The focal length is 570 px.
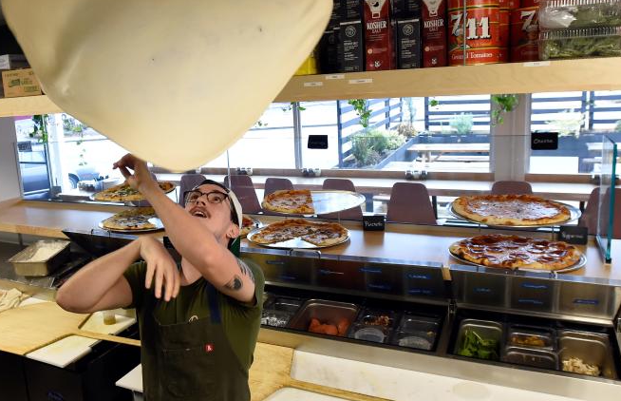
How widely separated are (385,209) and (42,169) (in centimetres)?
261

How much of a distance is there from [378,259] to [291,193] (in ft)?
2.46

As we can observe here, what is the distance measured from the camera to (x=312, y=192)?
295 centimetres

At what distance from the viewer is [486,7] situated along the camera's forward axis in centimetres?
210

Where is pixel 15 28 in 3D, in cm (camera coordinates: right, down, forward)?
(-37, -22, 69)

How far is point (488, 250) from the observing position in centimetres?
243

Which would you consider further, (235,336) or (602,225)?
(602,225)

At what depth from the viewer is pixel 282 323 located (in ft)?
8.44

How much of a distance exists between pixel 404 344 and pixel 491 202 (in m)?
0.79

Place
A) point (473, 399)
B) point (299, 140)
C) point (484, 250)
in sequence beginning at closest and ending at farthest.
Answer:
1. point (473, 399)
2. point (484, 250)
3. point (299, 140)

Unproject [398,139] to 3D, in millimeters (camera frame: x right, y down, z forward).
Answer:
(418, -294, 2786)

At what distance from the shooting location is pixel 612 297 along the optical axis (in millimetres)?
2232

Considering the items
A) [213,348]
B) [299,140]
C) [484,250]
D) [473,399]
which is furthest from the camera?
[299,140]

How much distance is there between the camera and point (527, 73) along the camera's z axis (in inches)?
78.4

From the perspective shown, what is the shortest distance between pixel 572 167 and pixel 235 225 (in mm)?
1664

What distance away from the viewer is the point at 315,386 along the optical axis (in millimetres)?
2145

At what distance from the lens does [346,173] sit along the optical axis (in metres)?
2.87

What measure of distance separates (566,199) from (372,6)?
1200 mm

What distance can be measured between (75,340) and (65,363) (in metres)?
0.25

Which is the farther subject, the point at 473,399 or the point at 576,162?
the point at 576,162

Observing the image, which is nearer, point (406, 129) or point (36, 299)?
point (406, 129)

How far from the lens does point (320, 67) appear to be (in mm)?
2375

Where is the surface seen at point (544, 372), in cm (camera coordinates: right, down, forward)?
(81, 60, 205)
